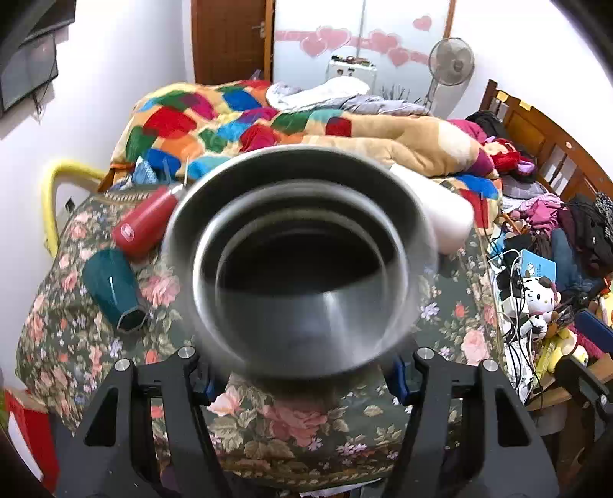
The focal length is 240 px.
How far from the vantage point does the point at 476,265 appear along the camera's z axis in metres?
0.36

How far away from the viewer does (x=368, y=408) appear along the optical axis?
0.620ft

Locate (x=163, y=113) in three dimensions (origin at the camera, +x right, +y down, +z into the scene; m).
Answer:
(-0.451, -0.417, 0.547)

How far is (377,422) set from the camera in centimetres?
18.0

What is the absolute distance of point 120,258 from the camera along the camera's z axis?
0.22 metres

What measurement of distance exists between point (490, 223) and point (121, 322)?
0.83 m

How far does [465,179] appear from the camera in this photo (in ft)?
1.83

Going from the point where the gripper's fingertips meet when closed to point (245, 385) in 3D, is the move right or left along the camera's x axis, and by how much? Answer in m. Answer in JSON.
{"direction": "left", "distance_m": 0.061}

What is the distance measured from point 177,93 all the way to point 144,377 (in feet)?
3.02

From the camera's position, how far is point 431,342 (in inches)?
9.06

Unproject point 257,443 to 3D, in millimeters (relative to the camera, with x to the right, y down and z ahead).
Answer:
(-47, 188, 162)

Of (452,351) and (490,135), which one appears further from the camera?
(490,135)

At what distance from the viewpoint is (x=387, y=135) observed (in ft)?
2.00

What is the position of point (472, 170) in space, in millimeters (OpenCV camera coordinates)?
(524, -242, 581)

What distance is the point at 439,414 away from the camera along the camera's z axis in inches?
1.77

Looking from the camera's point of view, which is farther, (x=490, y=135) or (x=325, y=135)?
(x=490, y=135)

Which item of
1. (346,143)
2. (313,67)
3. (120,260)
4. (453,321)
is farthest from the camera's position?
(313,67)

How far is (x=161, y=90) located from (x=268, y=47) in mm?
1253

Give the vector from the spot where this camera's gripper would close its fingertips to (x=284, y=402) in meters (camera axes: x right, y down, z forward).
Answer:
(-0.022, 0.115, 0.061)

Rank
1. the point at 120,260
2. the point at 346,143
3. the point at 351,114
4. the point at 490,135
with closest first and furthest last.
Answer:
the point at 120,260 < the point at 346,143 < the point at 351,114 < the point at 490,135

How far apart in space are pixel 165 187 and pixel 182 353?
28.8cm

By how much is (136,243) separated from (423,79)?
235.3cm

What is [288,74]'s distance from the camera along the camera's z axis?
1611 mm

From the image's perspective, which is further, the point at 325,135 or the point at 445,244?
the point at 325,135

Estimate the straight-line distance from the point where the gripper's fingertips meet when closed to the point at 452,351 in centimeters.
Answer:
21.6

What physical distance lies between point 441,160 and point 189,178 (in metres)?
0.67

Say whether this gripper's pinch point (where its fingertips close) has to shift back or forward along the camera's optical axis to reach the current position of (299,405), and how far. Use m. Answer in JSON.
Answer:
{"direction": "forward", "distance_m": 0.060}
